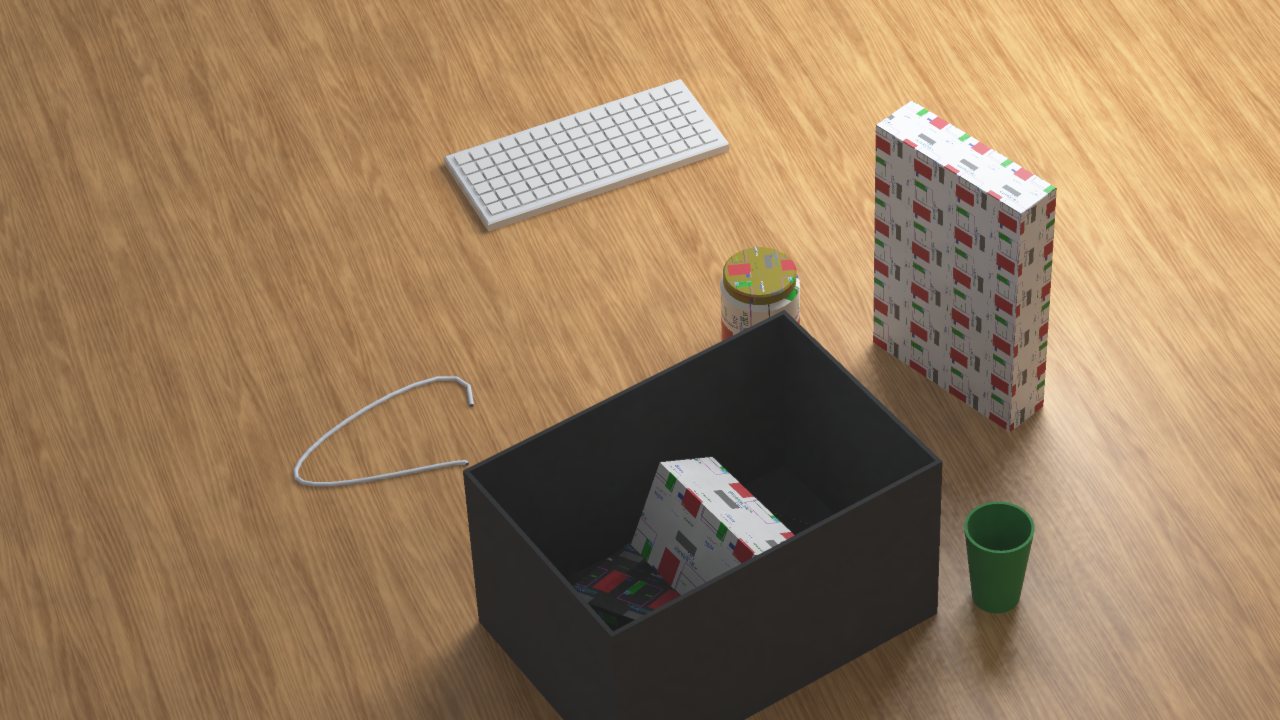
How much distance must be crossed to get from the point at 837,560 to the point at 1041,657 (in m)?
0.257

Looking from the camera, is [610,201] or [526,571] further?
[610,201]

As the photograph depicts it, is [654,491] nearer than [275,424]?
Yes

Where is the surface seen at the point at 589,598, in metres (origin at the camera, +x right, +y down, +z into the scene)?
(-0.050, 0.236, 3.445)

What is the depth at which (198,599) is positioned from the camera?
354.0cm

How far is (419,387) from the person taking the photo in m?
3.746

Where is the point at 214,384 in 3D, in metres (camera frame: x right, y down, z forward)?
(-0.459, 0.026, 3.761)

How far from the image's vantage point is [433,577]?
354.9cm

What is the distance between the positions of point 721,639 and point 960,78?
102.6cm

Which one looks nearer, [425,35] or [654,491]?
[654,491]

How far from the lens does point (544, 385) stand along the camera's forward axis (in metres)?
3.741

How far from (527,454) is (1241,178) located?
1.007m

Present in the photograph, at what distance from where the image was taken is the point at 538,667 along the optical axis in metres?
3.406

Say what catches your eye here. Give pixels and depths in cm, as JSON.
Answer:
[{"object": "keyboard", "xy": [585, 154], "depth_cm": 398.2}, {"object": "box", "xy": [702, 523], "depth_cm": 337.1}]

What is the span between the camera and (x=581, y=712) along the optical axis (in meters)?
3.354

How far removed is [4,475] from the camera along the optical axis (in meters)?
3.676

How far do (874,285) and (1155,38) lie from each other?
2.042ft

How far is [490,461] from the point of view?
3359 mm
